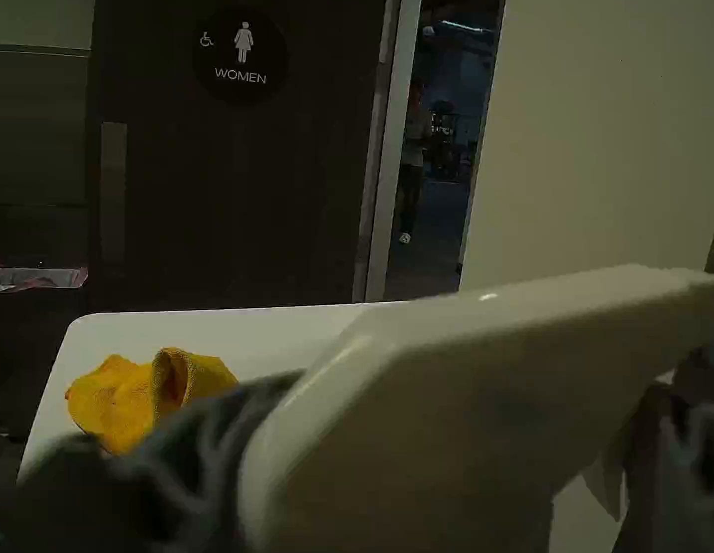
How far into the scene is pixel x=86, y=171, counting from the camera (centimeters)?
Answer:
156.5 cm
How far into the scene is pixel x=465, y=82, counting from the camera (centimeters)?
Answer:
436.8 cm
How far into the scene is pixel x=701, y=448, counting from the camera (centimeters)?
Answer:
7.6 cm
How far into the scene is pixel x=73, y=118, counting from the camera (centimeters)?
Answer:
165.9 cm
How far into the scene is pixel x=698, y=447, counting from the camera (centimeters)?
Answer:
7.7 cm
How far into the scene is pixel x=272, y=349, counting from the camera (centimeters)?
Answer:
80.2 cm
